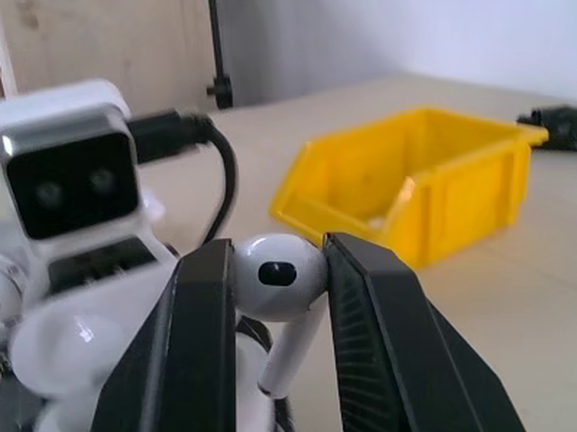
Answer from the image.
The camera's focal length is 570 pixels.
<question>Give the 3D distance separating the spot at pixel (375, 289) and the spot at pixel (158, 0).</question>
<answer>1068 millimetres</answer>
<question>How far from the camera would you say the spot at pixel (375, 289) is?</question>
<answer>76 millimetres</answer>
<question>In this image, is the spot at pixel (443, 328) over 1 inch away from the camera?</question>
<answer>yes</answer>
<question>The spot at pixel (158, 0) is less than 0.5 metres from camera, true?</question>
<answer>no</answer>
